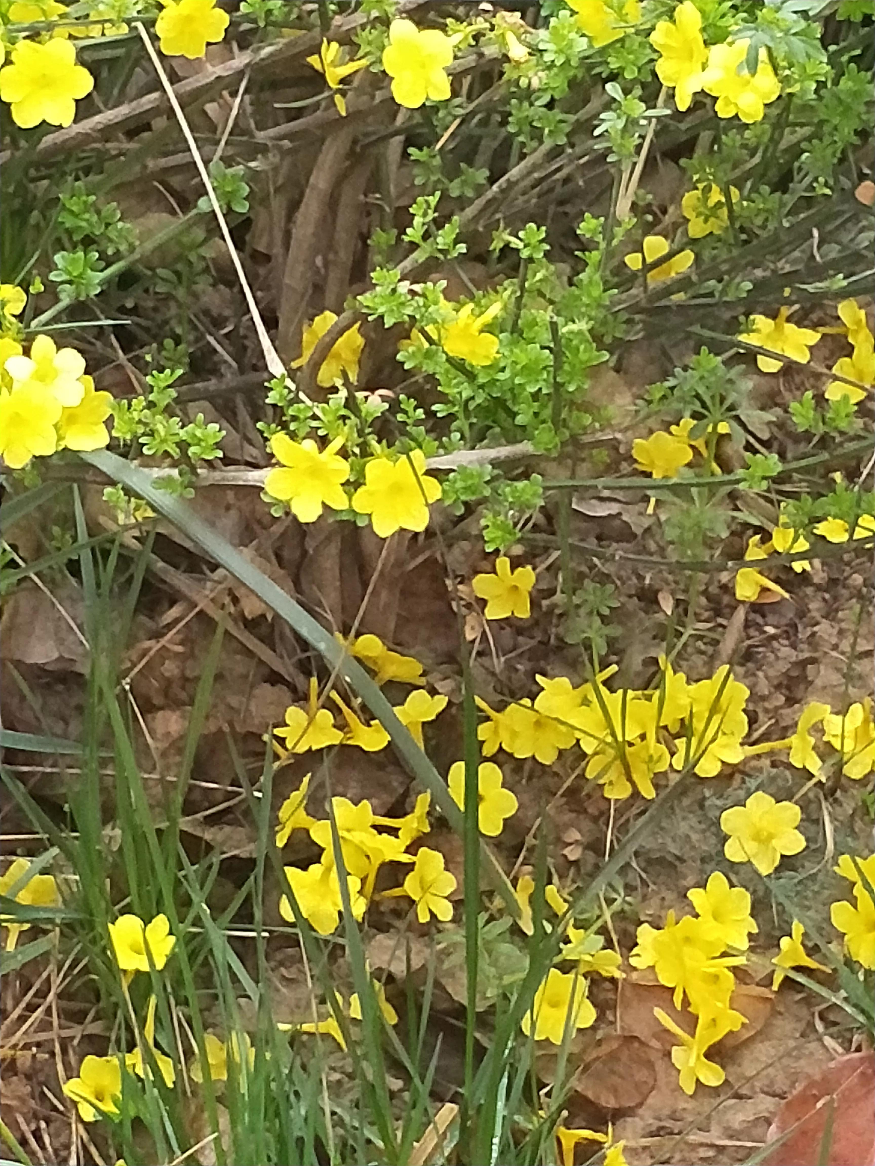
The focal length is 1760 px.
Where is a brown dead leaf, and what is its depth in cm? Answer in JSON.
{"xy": [617, 1074], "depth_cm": 56.3}
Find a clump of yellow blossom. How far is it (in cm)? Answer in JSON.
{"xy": [417, 63], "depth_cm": 49.5}
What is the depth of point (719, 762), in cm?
58.1
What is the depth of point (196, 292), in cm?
58.3
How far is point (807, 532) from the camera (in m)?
0.565
